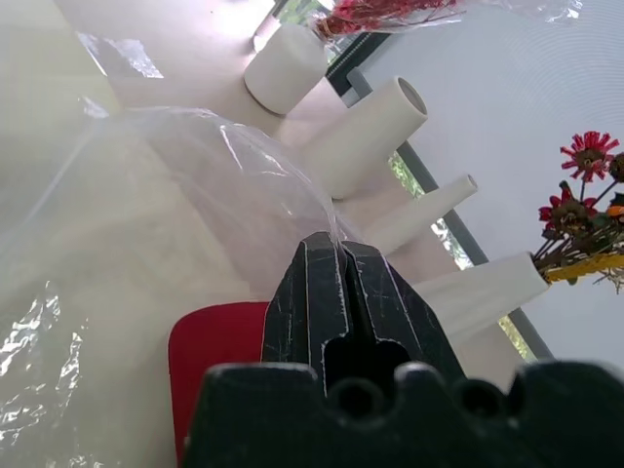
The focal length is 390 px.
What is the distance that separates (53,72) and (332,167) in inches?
9.26

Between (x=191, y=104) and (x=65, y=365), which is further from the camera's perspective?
(x=191, y=104)

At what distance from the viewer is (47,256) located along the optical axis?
19.8 centimetres

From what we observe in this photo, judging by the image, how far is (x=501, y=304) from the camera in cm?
31.4

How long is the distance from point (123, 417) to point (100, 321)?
50mm

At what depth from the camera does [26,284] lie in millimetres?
185

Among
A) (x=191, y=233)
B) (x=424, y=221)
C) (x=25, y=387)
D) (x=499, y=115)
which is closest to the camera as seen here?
(x=25, y=387)

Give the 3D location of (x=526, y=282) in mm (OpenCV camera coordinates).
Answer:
(175, 39, 302)

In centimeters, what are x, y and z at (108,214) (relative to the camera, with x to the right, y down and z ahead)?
(-12.0, -1.1, 23.3)

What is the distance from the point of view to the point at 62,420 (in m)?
0.169

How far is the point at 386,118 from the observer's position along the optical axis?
0.341m

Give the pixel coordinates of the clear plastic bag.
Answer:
(186, 196)

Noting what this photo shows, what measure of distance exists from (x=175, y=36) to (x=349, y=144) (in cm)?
20.9

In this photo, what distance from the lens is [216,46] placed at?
42.5cm

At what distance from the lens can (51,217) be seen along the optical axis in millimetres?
211

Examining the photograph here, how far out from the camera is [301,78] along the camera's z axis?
0.383 meters

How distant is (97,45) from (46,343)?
0.239m

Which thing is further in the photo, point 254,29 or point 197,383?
point 254,29
